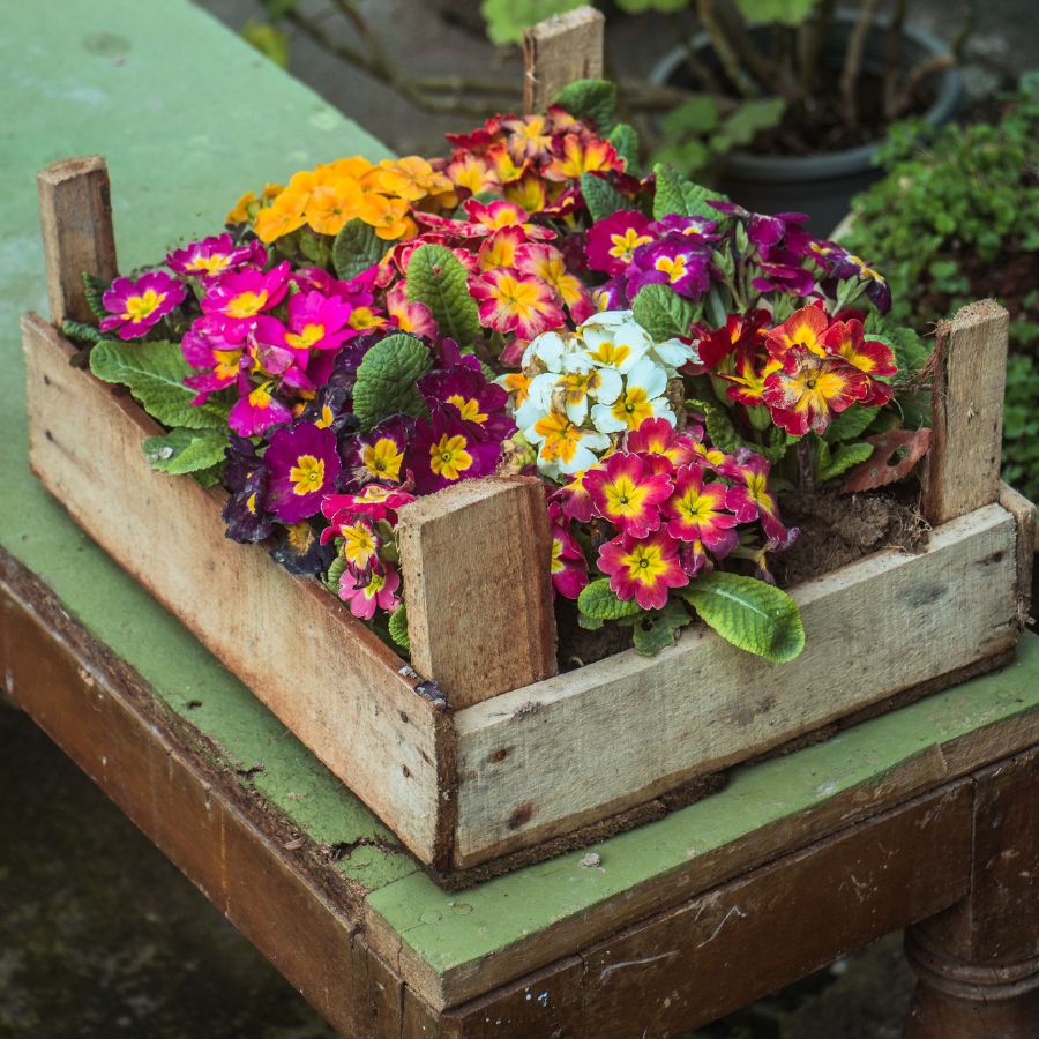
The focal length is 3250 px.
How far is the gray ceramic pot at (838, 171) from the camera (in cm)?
270.6
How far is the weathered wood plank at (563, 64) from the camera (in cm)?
171.0
